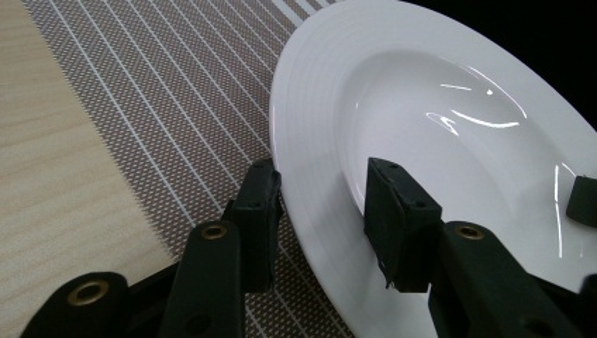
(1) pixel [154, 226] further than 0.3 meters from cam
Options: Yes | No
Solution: No
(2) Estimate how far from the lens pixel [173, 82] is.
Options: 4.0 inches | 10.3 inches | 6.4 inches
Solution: 6.4 inches
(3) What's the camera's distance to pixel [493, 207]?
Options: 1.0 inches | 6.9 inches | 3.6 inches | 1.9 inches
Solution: 6.9 inches
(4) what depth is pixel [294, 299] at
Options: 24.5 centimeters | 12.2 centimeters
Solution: 12.2 centimeters
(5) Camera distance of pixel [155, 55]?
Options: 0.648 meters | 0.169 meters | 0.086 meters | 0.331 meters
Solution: 0.169 meters
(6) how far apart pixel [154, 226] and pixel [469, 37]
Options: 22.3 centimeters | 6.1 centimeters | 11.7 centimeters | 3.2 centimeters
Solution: 22.3 centimeters
